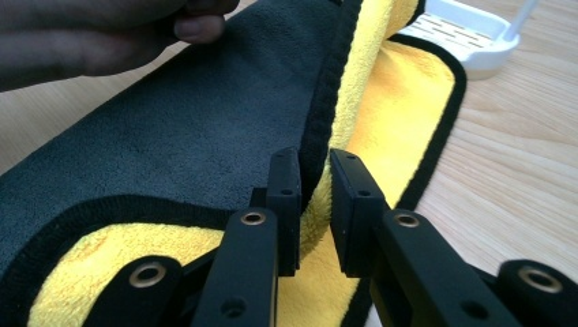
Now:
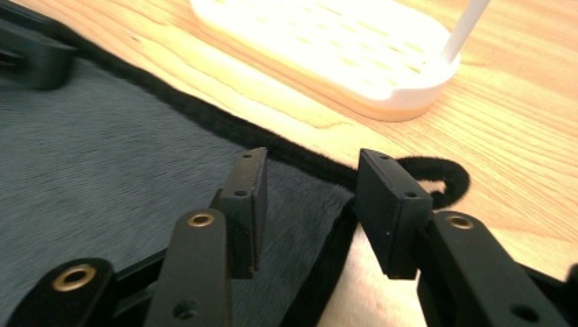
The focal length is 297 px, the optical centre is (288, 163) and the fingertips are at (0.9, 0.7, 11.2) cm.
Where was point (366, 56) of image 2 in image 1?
[449, 38]
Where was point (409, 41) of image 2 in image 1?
[479, 32]
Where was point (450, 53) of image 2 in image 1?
[510, 35]
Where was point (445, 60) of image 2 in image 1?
[508, 37]
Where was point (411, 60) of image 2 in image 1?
[481, 43]
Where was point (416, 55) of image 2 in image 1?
[485, 40]
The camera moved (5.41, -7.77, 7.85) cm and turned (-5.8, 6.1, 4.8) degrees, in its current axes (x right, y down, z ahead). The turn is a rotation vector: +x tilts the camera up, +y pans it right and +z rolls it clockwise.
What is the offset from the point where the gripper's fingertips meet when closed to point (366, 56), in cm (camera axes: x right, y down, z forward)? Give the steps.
Match in image 1: (449, 38)
Lens distortion: small
With the camera's turn undone = (449, 38) rotated by (5.8, -6.1, -4.8) degrees = (405, -4)
Disparity in y = -4 - 56 = -60 px
Pixels from centre = -4 - 163 = -167 px
Depth = (focal length * move down - pixels from centre * move ahead) / disparity = (297 * (-7.77) - (-167) * 7.85) / (-60) = (-2307.69 - (-1310.95)) / (-60) = -996.74 / (-60) = 16.6 cm
Right of the camera = (x - centre x) * depth / focal length = (366 - 288) * 16.6 / 297 = 4.4 cm
Down from the camera = (y - centre y) * depth / focal length = (56 - 163) * 16.6 / 297 = -6.0 cm
From the fingertips = (right, down, depth) - fingertips = (4.4, -6.0, 16.6) - (0.9, 0.7, 11.2) = (3.5, -6.7, 5.4) cm
If I closed now, would that point be between the fingertips? no
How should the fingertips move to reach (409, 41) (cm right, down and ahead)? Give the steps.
Match in image 1: (479, 32)
Lens distortion: small
With the camera's turn undone = (479, 32) rotated by (5.8, -6.1, -4.8) degrees = (433, -11)
Disparity in y = -11 - 41 = -52 px
Pixels from centre = -11 - 163 = -174 px
Depth = (focal length * move down - pixels from centre * move ahead) / disparity = (297 * (-7.77) - (-174) * 7.85) / (-52) = (-2307.69 - (-1365.9)) / (-52) = -941.79 / (-52) = 18.1 cm
Right of the camera = (x - centre x) * depth / focal length = (409 - 288) * 18.1 / 297 = 7.4 cm
Down from the camera = (y - centre y) * depth / focal length = (41 - 163) * 18.1 / 297 = -7.4 cm
From the fingertips = (right, down, depth) - fingertips = (7.4, -7.4, 18.1) - (0.9, 0.7, 11.2) = (6.5, -8.1, 6.9) cm
If I closed now, would that point be between the fingertips? no
